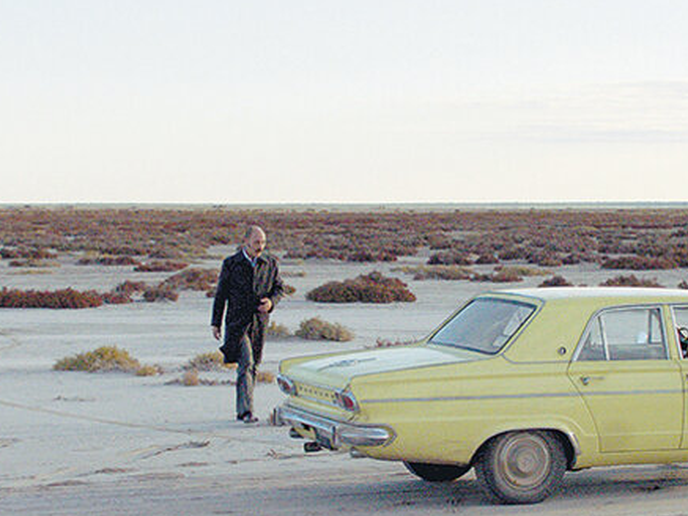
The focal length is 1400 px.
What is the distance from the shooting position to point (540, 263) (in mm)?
47885

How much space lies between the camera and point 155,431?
541 inches

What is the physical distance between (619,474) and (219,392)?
656cm

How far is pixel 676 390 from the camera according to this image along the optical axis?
9790 millimetres

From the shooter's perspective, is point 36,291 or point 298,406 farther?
point 36,291

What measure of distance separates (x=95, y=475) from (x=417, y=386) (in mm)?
3348

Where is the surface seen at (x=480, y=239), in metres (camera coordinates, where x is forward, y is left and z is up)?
(70.63, -6.91, 0.91)

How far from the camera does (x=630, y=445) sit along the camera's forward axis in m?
9.71

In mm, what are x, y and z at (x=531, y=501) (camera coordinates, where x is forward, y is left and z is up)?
(9677, -1305, -1695)

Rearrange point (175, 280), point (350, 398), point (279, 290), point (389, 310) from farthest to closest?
point (175, 280)
point (389, 310)
point (279, 290)
point (350, 398)

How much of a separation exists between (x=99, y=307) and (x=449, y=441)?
22.1m

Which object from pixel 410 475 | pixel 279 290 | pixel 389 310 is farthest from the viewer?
pixel 389 310

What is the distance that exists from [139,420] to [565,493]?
568 centimetres

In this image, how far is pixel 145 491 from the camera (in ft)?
34.6

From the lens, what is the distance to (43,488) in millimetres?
10761

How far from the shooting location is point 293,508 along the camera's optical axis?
987 cm

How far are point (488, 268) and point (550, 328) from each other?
3727 centimetres

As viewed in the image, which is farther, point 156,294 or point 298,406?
point 156,294

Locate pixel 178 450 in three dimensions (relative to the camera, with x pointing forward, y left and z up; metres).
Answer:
(12.57, 1.48, -1.73)

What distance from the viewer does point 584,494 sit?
402 inches

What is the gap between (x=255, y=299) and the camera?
45.5 feet

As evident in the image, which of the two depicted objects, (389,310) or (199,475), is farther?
(389,310)

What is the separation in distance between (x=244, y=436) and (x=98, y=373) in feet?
19.2
